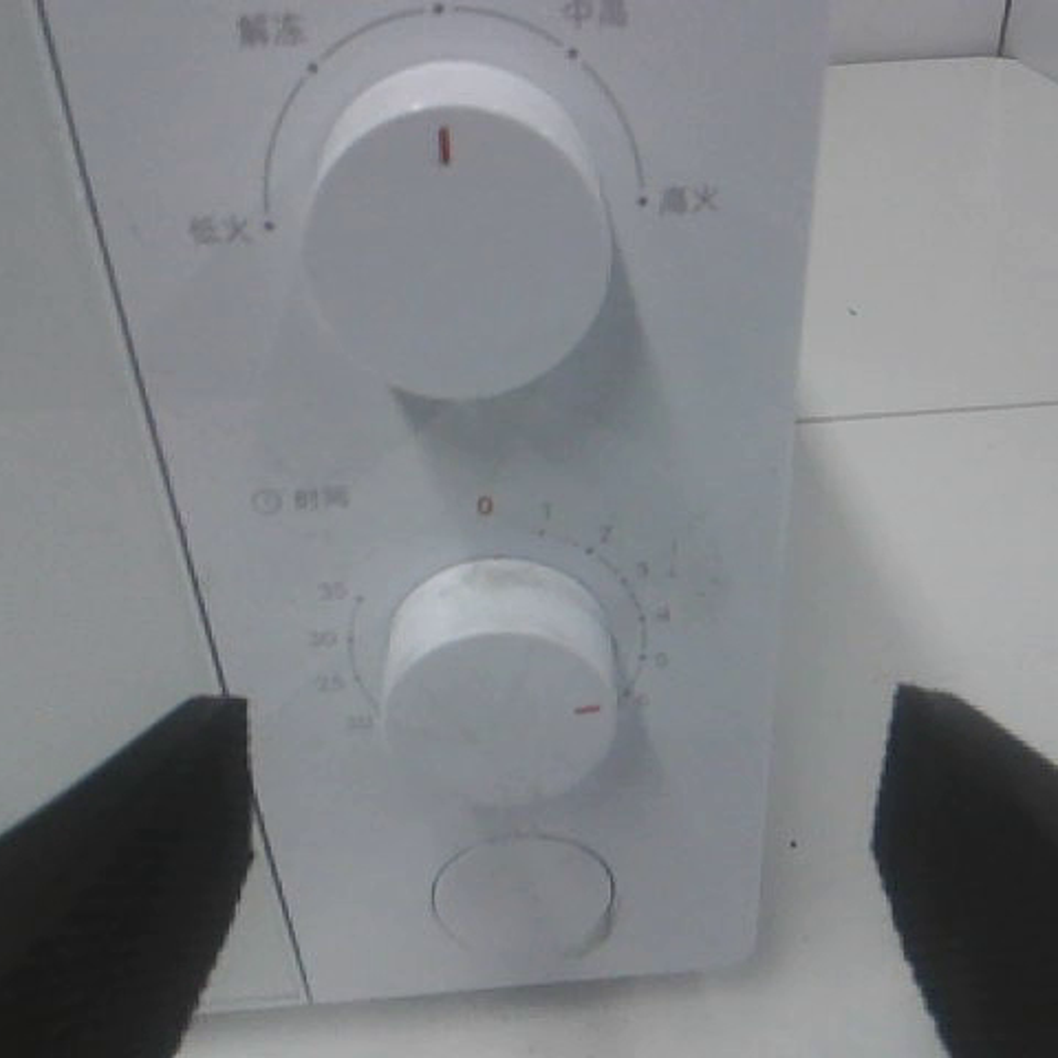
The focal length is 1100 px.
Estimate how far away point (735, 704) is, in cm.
19.2
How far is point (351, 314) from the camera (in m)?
0.132
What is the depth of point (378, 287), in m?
0.130
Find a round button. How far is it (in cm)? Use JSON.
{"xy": [459, 236], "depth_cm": 12.8}
